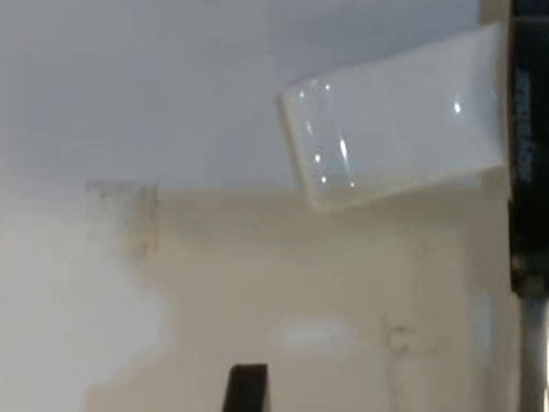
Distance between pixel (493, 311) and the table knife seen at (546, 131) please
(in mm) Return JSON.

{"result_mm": 47}

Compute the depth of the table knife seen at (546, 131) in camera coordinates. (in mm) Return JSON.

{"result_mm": 220}

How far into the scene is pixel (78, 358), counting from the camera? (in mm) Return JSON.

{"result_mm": 269}

